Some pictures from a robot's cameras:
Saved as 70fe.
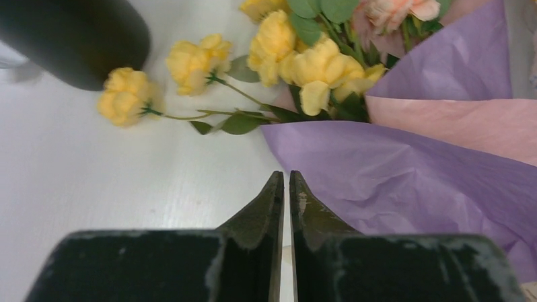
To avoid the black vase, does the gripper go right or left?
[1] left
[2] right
[2]
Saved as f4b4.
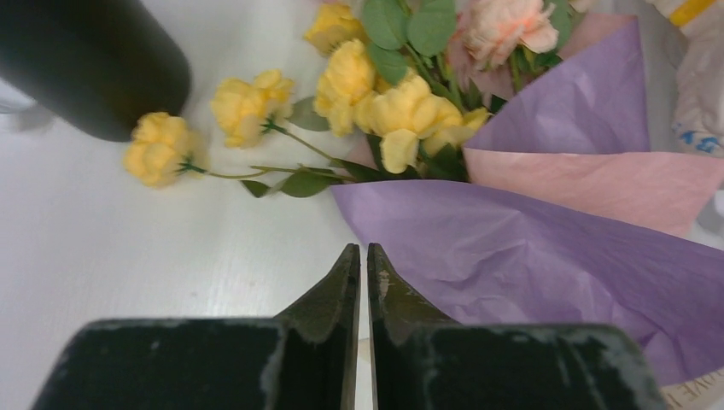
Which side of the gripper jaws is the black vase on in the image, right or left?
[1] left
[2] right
[1]
